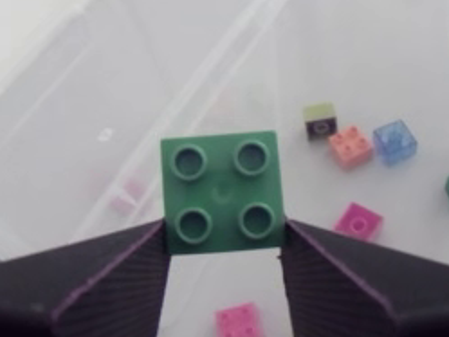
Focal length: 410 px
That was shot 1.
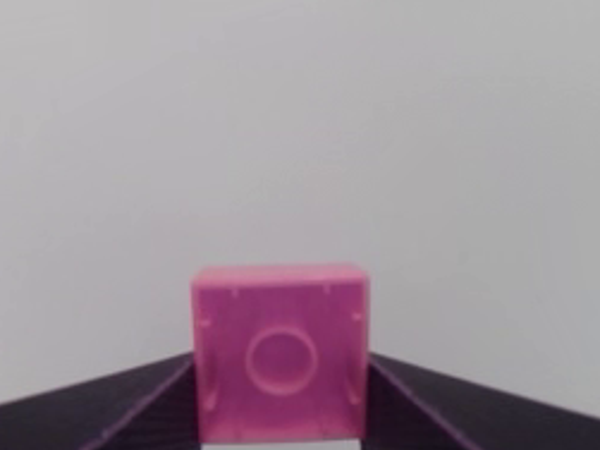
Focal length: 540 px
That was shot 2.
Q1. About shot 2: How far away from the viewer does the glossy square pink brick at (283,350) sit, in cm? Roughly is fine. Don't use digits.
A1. nine centimetres

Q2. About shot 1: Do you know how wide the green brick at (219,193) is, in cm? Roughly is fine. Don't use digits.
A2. three centimetres

